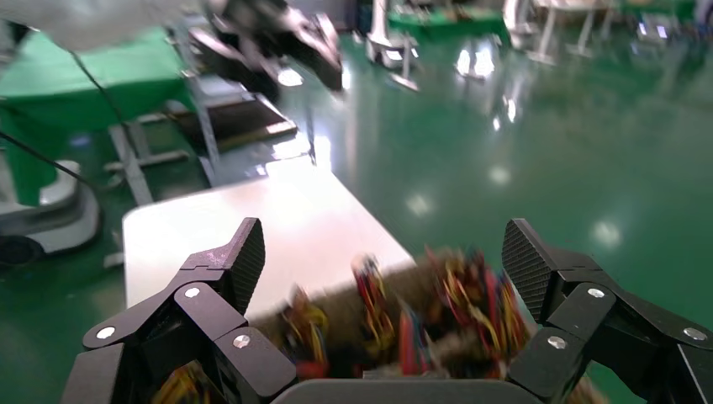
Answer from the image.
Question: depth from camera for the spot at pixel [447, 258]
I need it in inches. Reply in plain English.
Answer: The spot at pixel [447, 258] is at a depth of 17.8 inches.

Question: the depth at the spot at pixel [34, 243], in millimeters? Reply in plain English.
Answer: Relative to the camera, the spot at pixel [34, 243] sits at a depth of 1600 millimeters.

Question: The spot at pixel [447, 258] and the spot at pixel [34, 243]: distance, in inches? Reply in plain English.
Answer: Measured in 3D, the distance from the spot at pixel [447, 258] to the spot at pixel [34, 243] is 75.8 inches.

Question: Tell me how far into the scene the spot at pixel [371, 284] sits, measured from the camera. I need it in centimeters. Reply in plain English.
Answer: From the lens, the spot at pixel [371, 284] is about 38.8 centimeters away.

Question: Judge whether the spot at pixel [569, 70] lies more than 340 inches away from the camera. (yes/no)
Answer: no

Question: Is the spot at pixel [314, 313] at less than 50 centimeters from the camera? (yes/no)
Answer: yes

